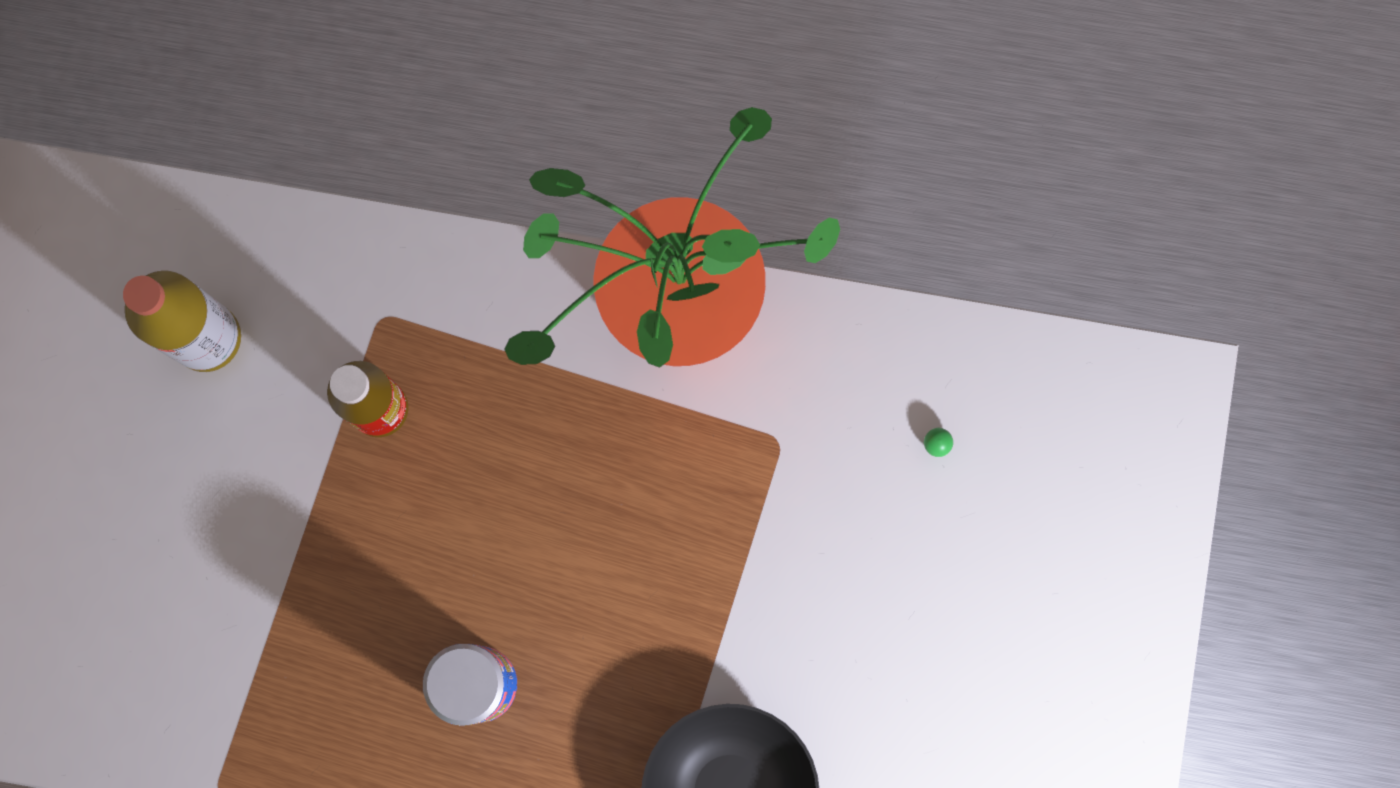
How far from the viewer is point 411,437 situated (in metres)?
1.777

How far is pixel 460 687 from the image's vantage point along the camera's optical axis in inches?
63.93

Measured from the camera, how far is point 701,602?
1754 millimetres

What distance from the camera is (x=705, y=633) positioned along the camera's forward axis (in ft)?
5.741

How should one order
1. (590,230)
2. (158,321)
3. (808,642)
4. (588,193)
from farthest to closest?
(590,230) > (808,642) > (158,321) > (588,193)

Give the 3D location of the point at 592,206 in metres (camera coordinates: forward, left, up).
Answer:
(2.575, 0.139, 0.242)

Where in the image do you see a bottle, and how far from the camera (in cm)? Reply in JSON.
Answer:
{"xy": [367, 399], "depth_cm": 165.2}

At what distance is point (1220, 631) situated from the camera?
2.491 metres

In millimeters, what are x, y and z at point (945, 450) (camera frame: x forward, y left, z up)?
(1749, -215, -50)

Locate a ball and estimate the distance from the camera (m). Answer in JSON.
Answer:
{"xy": [938, 442], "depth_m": 1.746}

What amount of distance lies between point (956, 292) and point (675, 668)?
957mm

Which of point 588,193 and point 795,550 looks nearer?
point 588,193

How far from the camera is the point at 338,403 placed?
1656 millimetres

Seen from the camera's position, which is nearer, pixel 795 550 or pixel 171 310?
pixel 171 310

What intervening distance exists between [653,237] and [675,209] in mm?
154

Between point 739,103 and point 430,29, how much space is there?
0.417 m

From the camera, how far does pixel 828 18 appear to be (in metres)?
2.609

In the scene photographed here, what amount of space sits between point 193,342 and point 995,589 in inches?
28.44

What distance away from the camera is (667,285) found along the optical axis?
1.663m
